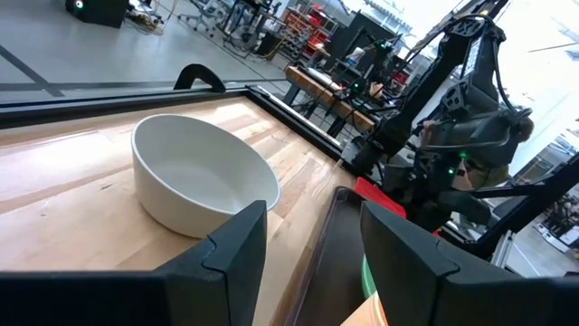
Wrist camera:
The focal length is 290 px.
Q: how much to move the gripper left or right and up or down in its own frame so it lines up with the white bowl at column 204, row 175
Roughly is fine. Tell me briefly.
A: It's 13 centimetres to the left and 9 centimetres down.
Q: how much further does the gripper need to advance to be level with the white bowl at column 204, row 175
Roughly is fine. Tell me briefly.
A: 27 centimetres.
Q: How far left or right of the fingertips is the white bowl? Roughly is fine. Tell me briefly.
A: My estimate is 13 centimetres to the left.
